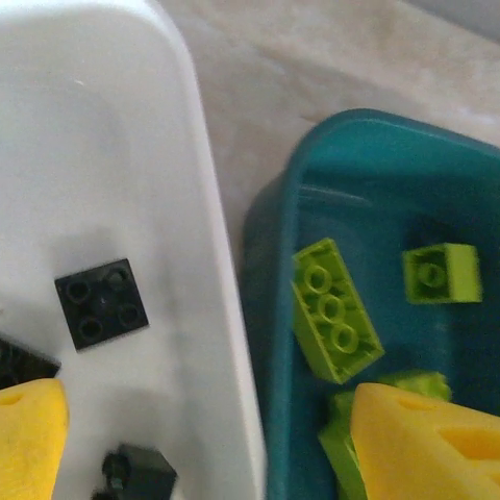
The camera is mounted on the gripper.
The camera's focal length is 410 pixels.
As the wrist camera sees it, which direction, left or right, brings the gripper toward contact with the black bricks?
left
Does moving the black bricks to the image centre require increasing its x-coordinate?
yes
